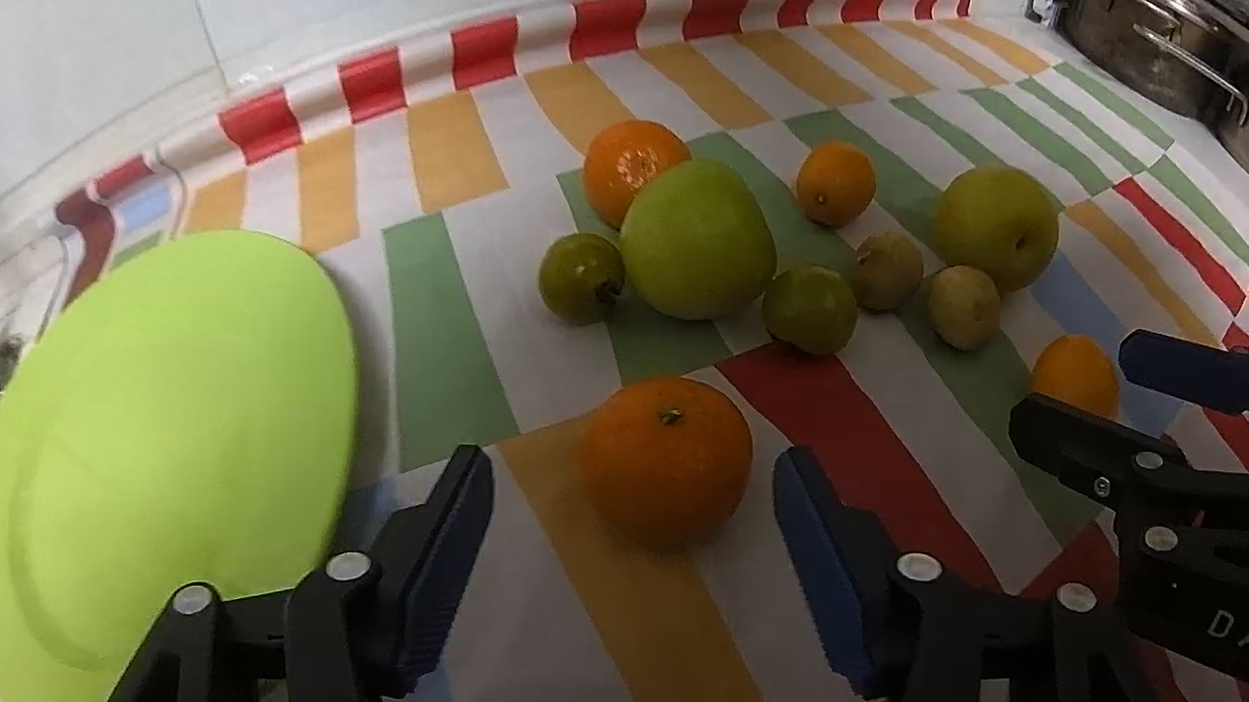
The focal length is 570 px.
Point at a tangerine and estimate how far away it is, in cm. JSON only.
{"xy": [667, 448], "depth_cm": 12.2}
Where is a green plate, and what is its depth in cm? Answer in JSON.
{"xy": [171, 440], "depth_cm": 15.0}
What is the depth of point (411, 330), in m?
0.187
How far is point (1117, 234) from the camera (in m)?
0.217
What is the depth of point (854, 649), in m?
0.065
